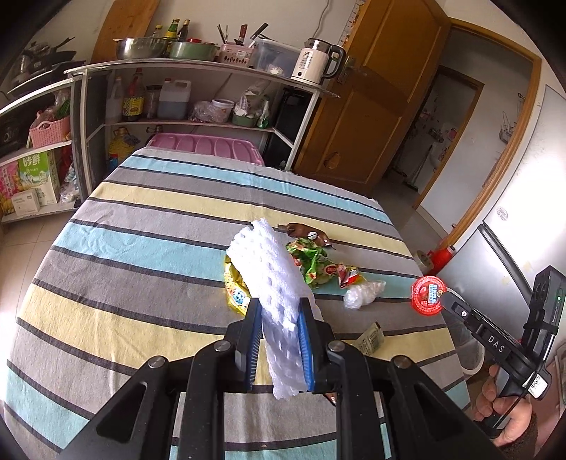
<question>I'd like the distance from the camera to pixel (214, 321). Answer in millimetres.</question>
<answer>Around 185 millimetres.</answer>
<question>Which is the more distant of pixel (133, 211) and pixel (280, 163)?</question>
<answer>That's pixel (280, 163).</answer>
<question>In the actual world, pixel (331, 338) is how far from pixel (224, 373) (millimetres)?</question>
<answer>~46 millimetres</answer>
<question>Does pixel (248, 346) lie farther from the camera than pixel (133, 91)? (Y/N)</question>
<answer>N</answer>
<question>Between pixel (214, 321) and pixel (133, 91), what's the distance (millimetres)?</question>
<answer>Roughly 1135 millimetres in a straight line.</answer>
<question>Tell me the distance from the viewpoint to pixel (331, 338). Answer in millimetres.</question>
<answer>Pixel (331, 338) sits about 86 millimetres away.</answer>
